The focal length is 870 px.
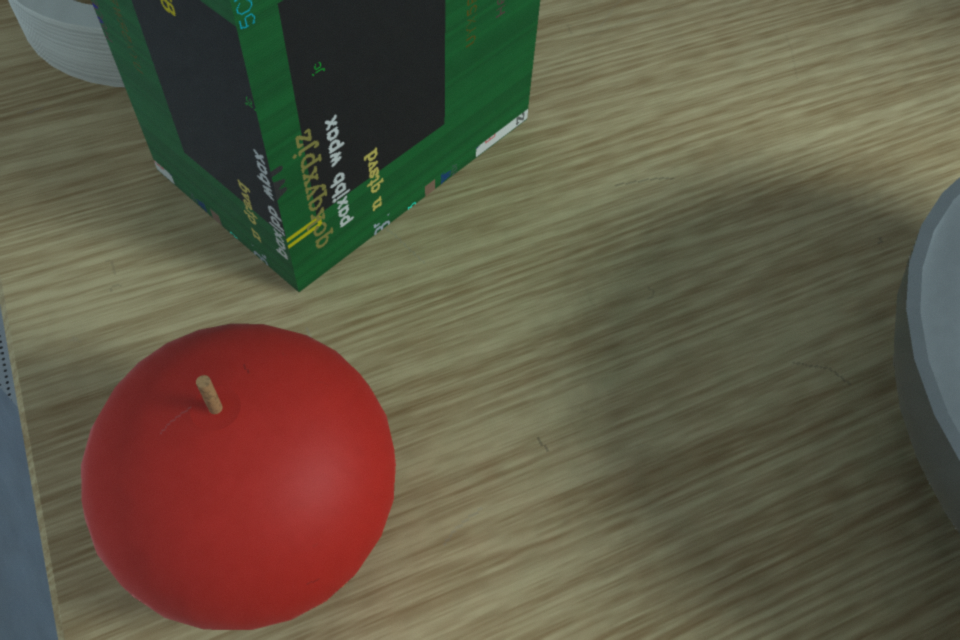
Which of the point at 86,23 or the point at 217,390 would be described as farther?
the point at 86,23

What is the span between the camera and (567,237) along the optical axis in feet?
0.861

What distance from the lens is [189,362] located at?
16.8cm

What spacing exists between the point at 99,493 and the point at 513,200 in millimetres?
152

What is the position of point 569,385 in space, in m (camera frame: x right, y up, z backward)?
(0.024, -0.018, -0.234)

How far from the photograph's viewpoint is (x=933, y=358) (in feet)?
0.737

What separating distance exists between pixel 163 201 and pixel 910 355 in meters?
0.209

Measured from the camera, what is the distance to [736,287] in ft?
0.835

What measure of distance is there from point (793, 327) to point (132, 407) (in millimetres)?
177

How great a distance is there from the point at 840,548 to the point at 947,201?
3.44 inches

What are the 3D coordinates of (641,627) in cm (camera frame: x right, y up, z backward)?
(3.7, -7.1, -20.0)

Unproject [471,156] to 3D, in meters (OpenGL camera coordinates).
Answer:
(-0.003, 0.052, -0.275)

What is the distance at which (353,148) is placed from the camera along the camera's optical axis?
22.4 cm

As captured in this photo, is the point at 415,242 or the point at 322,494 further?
the point at 415,242

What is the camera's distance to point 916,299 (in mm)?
190

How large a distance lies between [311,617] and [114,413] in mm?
67

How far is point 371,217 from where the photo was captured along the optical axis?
0.825 ft

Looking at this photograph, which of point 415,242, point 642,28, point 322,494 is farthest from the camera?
point 642,28

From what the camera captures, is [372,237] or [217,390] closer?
[217,390]

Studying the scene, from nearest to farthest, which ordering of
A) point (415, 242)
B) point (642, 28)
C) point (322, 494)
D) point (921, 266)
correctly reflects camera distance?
point (322, 494) < point (921, 266) < point (415, 242) < point (642, 28)

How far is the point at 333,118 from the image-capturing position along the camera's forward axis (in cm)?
21.1

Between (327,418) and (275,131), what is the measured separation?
0.235 ft

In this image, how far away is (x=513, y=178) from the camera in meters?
0.275
